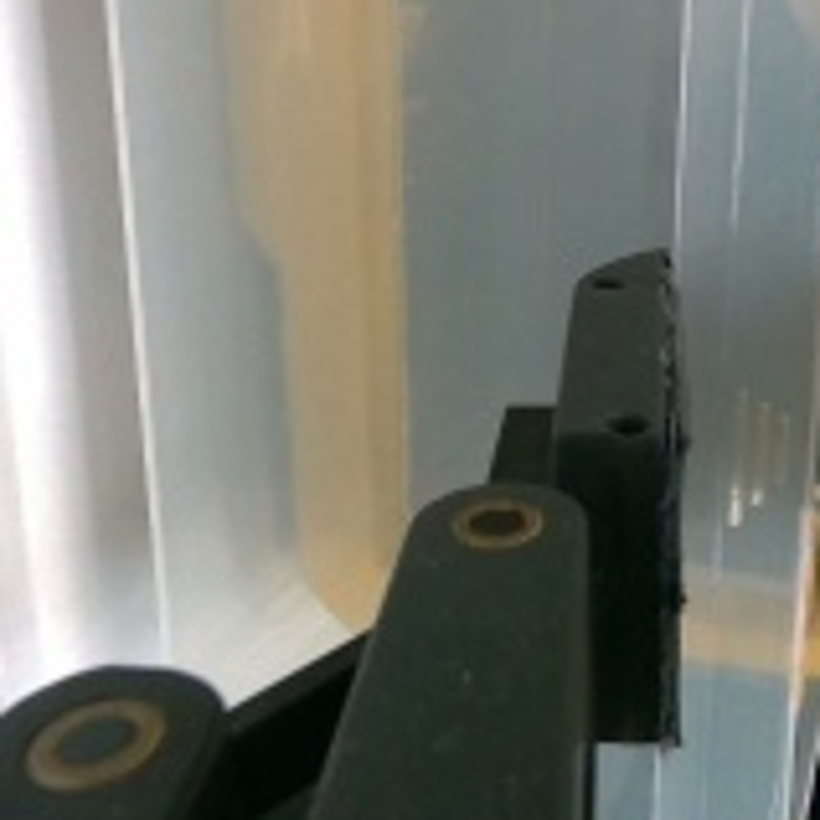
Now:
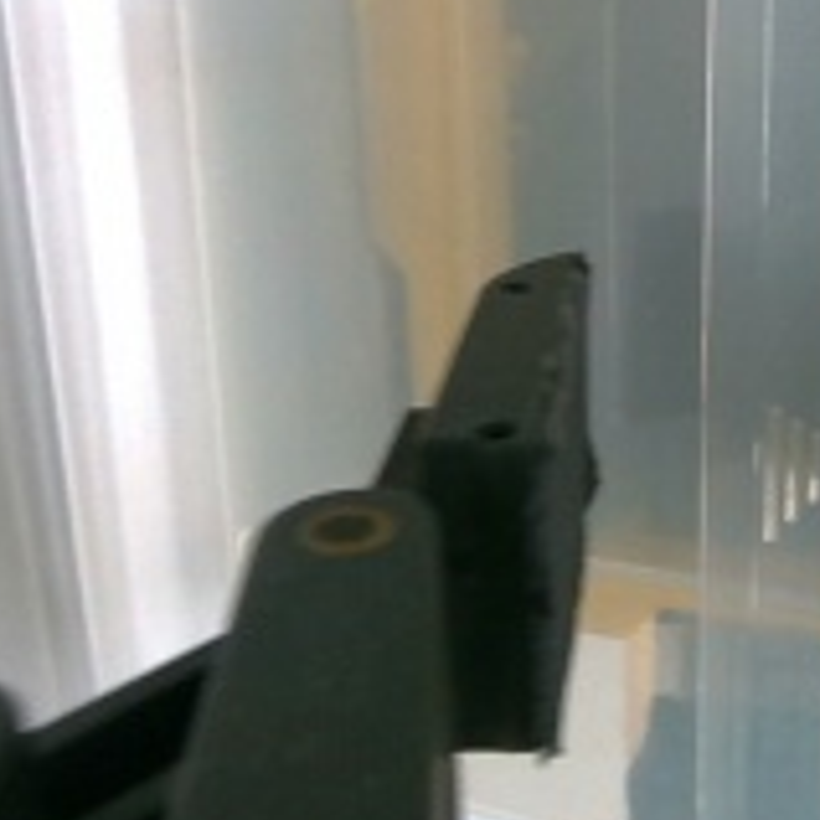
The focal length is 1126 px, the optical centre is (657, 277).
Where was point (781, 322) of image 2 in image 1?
moved
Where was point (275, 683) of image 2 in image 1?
on the gripper
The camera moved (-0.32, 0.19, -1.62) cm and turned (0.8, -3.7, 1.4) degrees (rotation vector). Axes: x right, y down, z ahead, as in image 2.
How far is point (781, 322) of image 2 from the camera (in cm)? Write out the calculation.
In image 1: it moved, so can't triangulate
Estimated depth ≈ 8.4 cm
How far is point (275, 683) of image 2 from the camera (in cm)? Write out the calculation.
In image 1: it moves with the camera, so can't triangulate
Estimated depth ≈ 5.6 cm
